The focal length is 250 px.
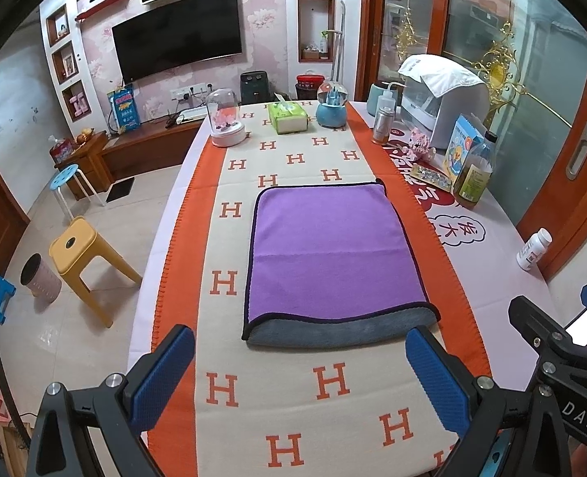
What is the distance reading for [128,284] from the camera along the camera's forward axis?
4.141 ft

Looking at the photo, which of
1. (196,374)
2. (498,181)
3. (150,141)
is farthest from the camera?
(150,141)

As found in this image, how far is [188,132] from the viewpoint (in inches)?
70.42

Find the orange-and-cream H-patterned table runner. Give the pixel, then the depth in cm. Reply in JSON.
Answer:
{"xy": [299, 397], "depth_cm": 28.5}

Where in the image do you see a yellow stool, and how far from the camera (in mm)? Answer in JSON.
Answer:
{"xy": [81, 261], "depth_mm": 868}

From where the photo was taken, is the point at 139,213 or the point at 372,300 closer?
the point at 372,300

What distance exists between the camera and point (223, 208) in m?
0.521

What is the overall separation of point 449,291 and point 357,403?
252mm

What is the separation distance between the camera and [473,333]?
322 millimetres

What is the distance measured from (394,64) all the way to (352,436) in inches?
75.11

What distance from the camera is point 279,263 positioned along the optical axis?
422 millimetres

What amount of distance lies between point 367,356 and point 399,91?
35.92 inches

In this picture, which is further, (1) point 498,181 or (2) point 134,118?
(2) point 134,118

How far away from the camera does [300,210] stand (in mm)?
500

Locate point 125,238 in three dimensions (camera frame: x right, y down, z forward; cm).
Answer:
(-118.4, -2.3, 150.6)

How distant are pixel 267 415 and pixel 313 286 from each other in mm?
207

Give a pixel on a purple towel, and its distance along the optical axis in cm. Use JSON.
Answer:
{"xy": [332, 253], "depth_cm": 43.4}

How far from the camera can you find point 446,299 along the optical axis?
368 millimetres

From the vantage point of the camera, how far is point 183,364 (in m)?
0.092

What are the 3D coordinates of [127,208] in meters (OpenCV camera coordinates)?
(-1.321, -0.258, 1.702)

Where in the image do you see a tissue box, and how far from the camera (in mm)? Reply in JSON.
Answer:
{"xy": [289, 117], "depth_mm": 697}

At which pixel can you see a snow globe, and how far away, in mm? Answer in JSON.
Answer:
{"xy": [332, 105], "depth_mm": 716}

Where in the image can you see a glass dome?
[225,117]
